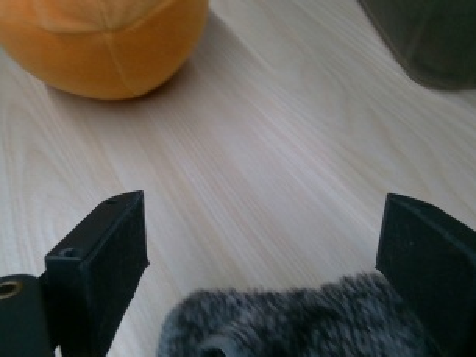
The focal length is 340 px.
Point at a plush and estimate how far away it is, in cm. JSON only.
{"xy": [103, 49], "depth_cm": 15.8}
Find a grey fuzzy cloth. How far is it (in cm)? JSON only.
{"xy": [342, 328], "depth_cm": 11.9}
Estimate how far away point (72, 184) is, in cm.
18.2
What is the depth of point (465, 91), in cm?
21.6
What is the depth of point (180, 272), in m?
0.16
